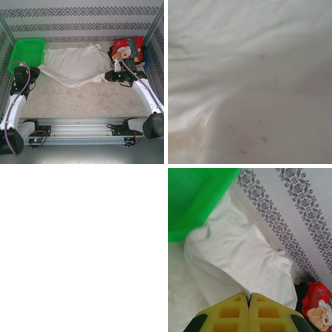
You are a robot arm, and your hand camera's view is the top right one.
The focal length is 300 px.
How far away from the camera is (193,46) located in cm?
37.8

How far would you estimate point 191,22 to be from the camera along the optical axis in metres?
0.399

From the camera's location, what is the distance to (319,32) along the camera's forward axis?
0.304 m

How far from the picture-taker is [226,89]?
322 mm

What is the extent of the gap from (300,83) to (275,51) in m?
0.051

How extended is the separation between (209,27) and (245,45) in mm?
63

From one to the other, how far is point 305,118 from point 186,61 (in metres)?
0.167

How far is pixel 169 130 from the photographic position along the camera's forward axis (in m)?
0.346

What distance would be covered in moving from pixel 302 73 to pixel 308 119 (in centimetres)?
4.9

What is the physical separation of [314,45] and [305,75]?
0.107 feet

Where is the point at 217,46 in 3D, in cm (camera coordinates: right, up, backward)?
(-4.0, 4.2, -36.5)

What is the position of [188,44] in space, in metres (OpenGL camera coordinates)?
(-0.078, 0.047, -0.381)

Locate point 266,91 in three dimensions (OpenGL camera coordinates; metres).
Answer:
(0.016, -0.010, -0.297)

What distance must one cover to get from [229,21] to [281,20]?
69 mm

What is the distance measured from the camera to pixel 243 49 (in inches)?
13.61

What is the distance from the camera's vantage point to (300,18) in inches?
12.56

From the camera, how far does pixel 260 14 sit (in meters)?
0.346

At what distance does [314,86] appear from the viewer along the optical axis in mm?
282
